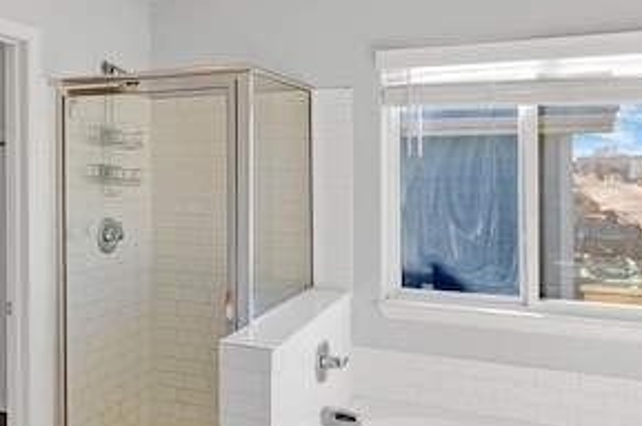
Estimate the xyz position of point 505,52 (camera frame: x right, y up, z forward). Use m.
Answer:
(0.75, 0.68, 3.28)

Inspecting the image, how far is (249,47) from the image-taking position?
3.65m

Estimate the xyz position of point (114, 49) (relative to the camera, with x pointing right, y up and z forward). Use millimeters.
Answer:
(-1039, 821, 3454)

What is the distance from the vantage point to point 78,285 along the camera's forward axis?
121 inches

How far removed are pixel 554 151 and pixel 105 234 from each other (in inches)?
80.3

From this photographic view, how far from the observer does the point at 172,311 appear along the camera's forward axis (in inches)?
136

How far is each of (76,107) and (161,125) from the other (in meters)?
0.38

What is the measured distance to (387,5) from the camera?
136 inches

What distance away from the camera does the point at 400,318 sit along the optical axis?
3.46 metres

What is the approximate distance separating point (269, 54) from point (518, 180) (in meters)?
1.31

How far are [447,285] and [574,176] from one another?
0.71 meters

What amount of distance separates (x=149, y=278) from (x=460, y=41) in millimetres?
1815

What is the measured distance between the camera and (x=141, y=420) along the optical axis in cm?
349

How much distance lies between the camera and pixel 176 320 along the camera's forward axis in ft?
11.3

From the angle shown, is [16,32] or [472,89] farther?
[472,89]

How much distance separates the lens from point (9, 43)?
8.98 ft

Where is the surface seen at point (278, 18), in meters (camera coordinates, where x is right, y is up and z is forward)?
(-0.23, 0.96, 3.59)

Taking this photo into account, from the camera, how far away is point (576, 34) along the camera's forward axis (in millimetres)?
3219

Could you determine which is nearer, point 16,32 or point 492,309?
point 16,32

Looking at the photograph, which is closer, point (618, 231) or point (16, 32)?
point (16, 32)

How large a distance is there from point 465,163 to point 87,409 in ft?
6.89
